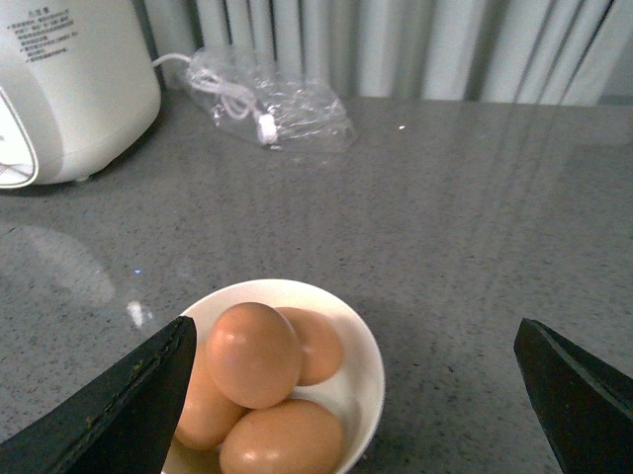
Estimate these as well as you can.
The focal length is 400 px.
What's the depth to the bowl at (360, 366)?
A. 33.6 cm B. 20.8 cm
B.
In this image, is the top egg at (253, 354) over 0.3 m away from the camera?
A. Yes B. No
B.
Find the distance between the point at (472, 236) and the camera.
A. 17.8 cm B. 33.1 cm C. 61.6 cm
B.
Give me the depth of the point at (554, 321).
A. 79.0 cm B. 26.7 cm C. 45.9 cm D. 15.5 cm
B.
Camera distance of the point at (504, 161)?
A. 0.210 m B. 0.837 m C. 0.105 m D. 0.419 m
D.
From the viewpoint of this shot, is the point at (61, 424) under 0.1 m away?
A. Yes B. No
A.
